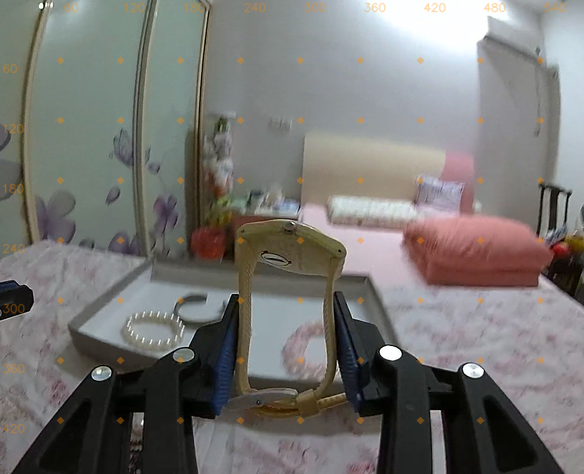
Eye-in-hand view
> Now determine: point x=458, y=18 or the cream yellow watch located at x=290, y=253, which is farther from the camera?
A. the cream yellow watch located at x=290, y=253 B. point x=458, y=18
B.
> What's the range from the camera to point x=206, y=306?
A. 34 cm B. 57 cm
A.
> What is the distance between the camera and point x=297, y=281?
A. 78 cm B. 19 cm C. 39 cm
C.
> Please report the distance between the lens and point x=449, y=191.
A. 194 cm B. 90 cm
A.
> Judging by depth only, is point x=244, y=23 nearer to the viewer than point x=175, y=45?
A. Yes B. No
B.
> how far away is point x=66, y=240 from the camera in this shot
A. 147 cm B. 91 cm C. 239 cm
B.
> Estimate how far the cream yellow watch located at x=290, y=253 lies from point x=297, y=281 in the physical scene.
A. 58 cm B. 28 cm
B.
